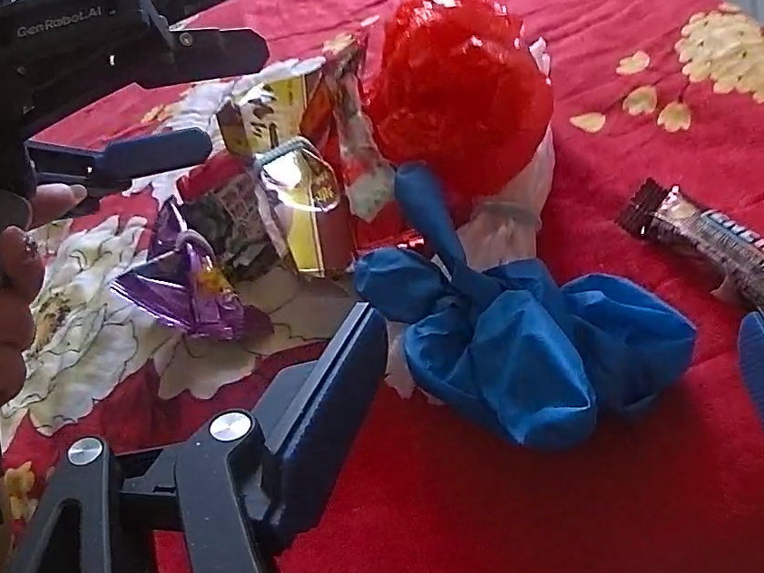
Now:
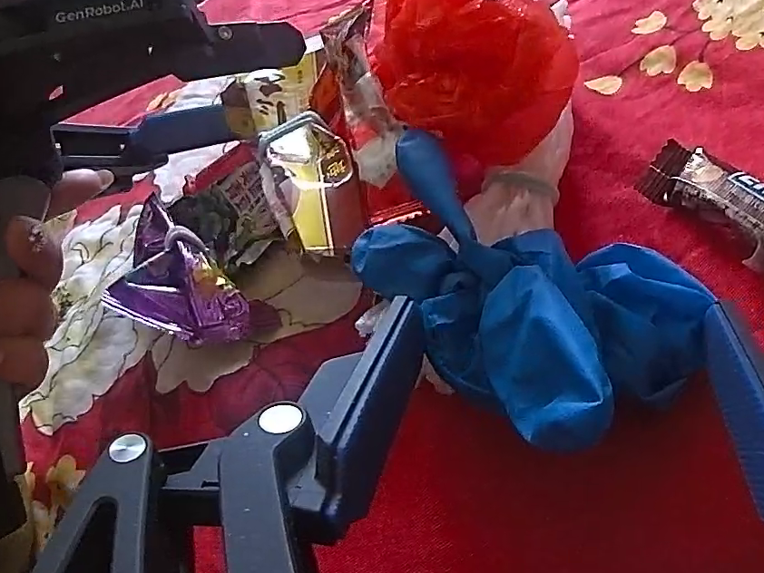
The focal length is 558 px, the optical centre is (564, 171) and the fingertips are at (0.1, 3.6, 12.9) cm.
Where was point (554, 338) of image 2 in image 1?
[547, 353]
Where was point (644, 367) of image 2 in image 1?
[619, 382]
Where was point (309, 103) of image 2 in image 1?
[300, 127]
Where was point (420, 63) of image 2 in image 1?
[410, 98]
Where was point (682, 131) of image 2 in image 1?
[660, 169]
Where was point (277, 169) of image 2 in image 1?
[271, 193]
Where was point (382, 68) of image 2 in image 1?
[375, 101]
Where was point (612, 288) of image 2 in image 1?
[590, 312]
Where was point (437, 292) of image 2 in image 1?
[431, 312]
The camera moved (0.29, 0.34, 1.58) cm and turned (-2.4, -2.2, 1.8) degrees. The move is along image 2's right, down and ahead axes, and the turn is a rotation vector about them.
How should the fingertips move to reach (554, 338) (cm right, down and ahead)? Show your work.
Same point in image 1: (547, 353)
Lens distortion: too large to triangulate
Depth by eye ≈ 9.2 cm
Right of the camera = (x − centre x) × depth ÷ focal length = (554 − 564) × 9.2 ÷ 558 = -0.2 cm
Down from the camera = (y − centre y) × depth ÷ focal length = (338 − 171) × 9.2 ÷ 558 = 2.8 cm
From the fingertips = (right, down, depth) − fingertips = (-0.2, 2.8, 9.2) − (0.1, 3.6, 12.9) = (-0.3, -0.8, -3.7) cm
Would closing now pinch that exact spot? maybe
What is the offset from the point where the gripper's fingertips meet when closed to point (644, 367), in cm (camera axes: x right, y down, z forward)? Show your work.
Same point in image 1: (619, 382)
Lens distortion: too large to triangulate
Depth by eye ≈ 11.2 cm
Right of the camera ≈ 1.7 cm
Down from the camera ≈ 4.2 cm
From the fingertips = (right, down, depth) − fingertips = (1.7, 4.2, 11.2) − (0.1, 3.6, 12.9) = (1.6, 0.6, -1.7) cm
Would closing now pinch that exact spot? yes
